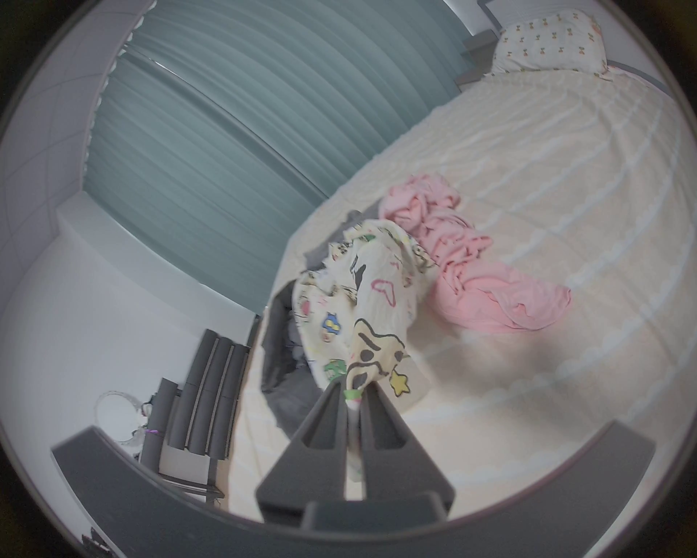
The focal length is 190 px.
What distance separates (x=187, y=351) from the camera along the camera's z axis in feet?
5.263

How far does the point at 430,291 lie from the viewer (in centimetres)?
24.5

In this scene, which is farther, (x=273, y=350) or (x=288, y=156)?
(x=288, y=156)

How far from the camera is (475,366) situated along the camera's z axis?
6.90 inches

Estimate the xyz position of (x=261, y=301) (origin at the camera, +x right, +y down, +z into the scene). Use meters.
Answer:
(-1.017, 0.258, 2.093)

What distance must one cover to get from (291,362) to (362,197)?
59.9 centimetres

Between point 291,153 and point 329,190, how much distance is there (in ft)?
1.243

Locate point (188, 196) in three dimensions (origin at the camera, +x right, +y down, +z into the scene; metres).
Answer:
(-1.336, -0.691, 1.196)

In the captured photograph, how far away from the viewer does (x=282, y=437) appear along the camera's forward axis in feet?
1.029

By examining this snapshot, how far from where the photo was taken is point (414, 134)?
28.59 inches

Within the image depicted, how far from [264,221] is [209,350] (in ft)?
4.531

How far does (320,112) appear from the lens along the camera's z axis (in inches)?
36.97

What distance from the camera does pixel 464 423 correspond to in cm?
14.9

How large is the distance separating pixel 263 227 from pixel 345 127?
997mm

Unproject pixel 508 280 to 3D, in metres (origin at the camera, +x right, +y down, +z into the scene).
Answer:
(0.189, 0.001, 0.181)

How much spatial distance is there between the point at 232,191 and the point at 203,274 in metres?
1.055

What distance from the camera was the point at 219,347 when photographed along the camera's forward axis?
65.31 inches

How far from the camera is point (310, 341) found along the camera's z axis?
304mm

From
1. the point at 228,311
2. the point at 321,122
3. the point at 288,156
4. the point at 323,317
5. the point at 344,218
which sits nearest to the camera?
the point at 323,317

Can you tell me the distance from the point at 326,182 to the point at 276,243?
693 mm

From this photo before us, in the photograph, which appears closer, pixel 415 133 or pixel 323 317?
pixel 323 317

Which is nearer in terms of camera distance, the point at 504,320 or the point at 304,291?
the point at 504,320

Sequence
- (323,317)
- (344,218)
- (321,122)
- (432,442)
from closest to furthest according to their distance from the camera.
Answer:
1. (432,442)
2. (323,317)
3. (344,218)
4. (321,122)
